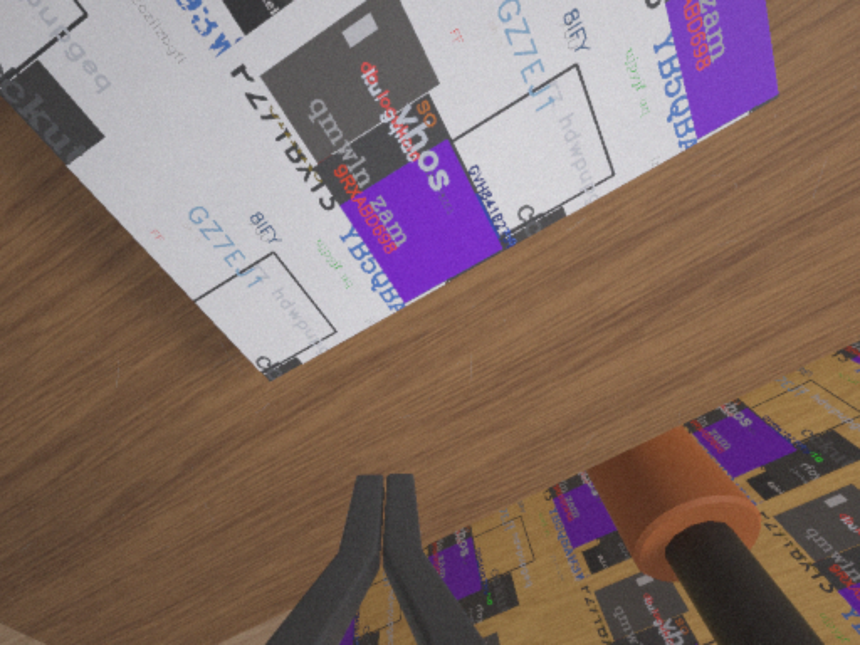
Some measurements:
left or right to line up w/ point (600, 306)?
Right
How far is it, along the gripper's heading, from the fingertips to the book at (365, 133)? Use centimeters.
6.4 cm
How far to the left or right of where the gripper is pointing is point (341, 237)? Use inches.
0.7 in left
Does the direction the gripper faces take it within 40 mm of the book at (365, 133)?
No
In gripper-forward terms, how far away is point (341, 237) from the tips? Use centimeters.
6.3 cm
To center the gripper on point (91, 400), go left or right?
Left
